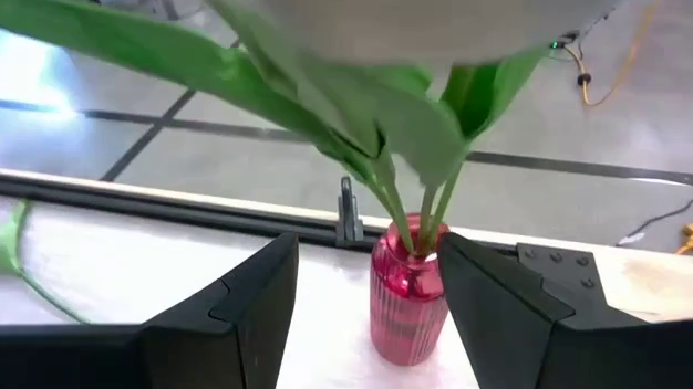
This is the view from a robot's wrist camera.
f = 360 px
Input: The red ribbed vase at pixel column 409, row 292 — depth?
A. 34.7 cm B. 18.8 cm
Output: B. 18.8 cm
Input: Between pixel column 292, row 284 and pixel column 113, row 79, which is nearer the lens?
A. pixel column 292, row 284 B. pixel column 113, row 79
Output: A. pixel column 292, row 284
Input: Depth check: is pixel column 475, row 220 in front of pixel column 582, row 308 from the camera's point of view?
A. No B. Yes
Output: A. No
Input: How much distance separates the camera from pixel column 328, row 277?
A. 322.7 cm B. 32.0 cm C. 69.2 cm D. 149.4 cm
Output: B. 32.0 cm
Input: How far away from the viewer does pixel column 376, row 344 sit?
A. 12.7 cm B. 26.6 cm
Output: B. 26.6 cm
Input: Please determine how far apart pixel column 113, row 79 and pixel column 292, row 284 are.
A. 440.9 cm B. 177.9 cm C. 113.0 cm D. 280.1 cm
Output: D. 280.1 cm
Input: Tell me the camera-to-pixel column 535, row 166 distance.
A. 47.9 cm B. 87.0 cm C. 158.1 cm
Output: C. 158.1 cm
